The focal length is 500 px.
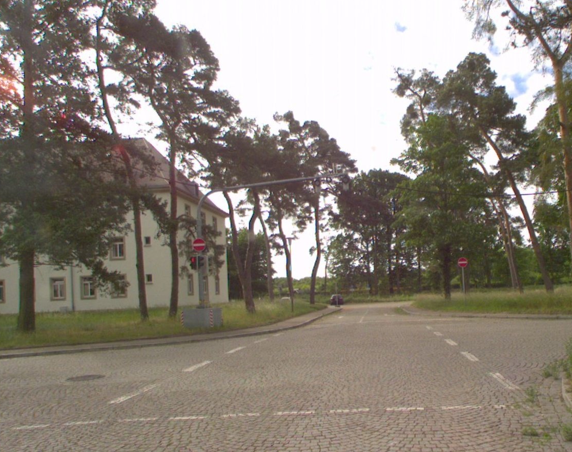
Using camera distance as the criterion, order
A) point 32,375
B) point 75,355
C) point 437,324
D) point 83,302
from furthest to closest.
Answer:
point 83,302, point 437,324, point 75,355, point 32,375

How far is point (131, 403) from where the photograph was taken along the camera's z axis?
7.87m

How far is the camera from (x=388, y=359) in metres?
10.3

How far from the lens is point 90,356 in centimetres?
1573

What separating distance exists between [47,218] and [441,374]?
17.9m

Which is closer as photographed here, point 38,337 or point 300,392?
point 300,392

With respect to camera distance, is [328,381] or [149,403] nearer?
[149,403]

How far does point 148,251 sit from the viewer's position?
48926 millimetres

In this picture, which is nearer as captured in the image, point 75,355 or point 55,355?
point 75,355

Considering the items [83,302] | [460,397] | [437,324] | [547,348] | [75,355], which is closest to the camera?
[460,397]

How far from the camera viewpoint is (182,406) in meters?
7.18

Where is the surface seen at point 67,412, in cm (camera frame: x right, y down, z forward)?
(-317, 275, 768)

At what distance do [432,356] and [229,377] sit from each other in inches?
170

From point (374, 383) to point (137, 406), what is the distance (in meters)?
3.63

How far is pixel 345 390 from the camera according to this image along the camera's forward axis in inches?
287

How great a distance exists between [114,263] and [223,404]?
44.8m

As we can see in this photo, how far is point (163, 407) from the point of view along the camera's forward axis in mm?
7309

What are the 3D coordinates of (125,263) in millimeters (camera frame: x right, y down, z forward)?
(-14459, 3694, 49259)

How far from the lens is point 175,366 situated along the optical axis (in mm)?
11658

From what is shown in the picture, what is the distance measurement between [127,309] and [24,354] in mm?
23911

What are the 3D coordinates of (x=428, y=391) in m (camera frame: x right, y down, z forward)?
(2.09, 2.37, 6.80)

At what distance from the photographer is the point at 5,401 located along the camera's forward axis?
921 cm

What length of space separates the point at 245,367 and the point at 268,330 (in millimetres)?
12076
